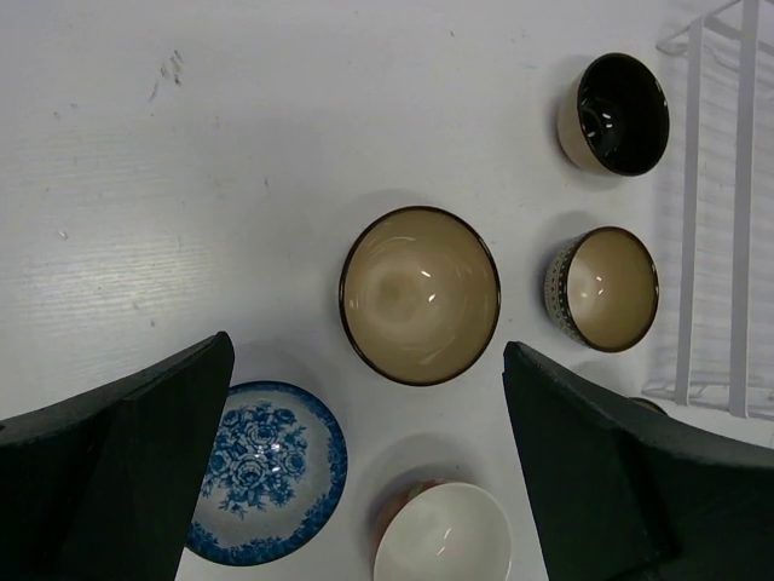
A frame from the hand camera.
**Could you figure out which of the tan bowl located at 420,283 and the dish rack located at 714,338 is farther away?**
The dish rack.

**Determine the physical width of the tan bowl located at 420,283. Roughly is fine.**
Around 13 cm.

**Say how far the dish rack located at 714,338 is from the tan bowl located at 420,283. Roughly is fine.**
Around 39 cm.

